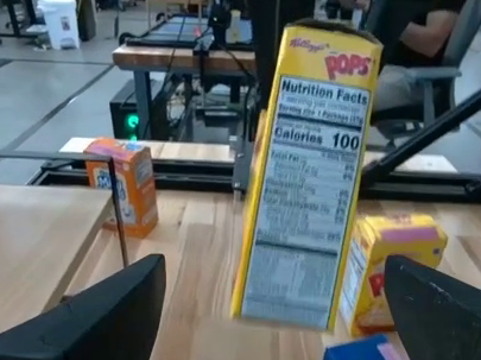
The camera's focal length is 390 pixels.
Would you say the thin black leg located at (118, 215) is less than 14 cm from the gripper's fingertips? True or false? False.
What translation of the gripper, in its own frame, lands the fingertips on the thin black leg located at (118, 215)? 12.9 cm left / 7.5 cm down / 23.6 cm forward.
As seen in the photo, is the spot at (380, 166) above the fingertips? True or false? True.
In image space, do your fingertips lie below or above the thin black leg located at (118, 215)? Below.
